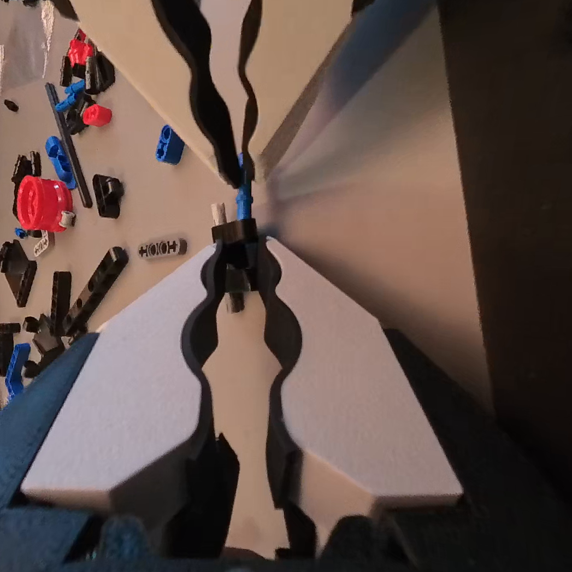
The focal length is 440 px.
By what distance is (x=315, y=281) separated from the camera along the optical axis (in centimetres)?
11.2

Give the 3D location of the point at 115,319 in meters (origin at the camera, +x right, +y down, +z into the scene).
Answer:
(-0.039, 0.008, 0.094)

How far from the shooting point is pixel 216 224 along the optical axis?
0.155 metres

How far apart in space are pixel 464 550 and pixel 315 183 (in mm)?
106

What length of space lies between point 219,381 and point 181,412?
0.317 ft

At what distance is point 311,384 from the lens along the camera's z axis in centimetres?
8.2

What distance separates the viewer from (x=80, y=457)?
2.57 inches

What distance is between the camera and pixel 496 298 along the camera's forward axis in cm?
9.7

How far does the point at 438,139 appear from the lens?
0.387ft

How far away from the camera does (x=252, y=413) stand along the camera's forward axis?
0.519 ft

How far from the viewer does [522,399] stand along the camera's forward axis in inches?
3.62

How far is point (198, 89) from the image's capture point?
10.6 cm

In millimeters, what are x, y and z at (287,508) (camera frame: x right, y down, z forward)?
(-1, 75, 147)

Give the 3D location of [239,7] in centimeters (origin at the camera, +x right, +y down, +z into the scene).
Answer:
(-1.9, -10.2, 16.2)
